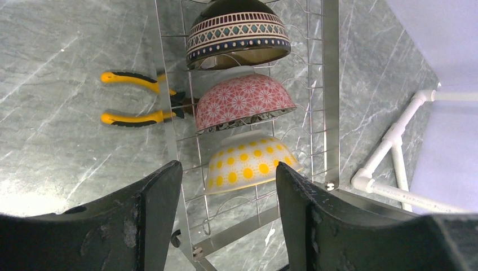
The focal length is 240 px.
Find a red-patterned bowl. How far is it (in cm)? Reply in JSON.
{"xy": [248, 99], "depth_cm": 22.5}
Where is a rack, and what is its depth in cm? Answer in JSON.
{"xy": [220, 217], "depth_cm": 38.5}
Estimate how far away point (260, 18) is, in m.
0.218
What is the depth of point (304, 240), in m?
0.085
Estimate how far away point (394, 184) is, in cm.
73.6
